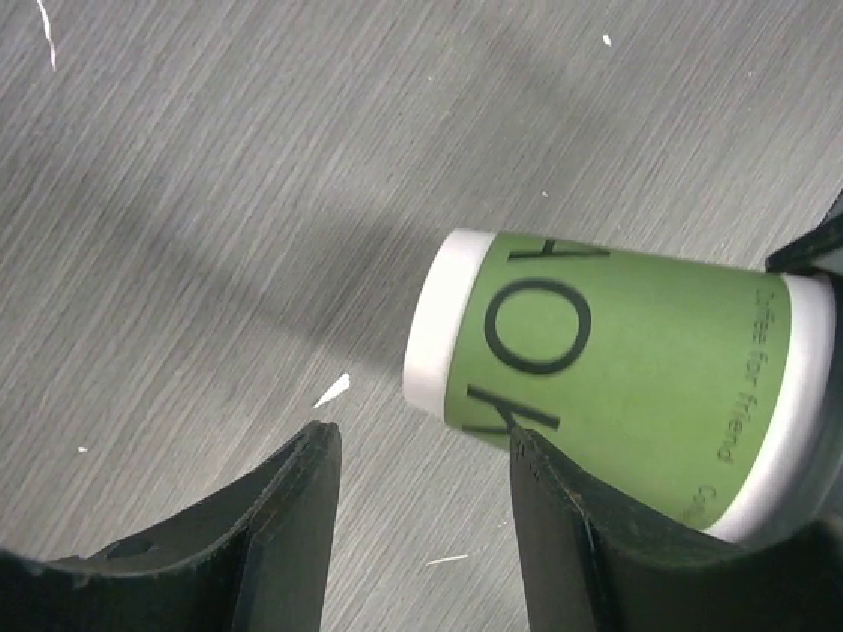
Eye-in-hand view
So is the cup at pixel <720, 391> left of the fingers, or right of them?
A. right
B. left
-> A.
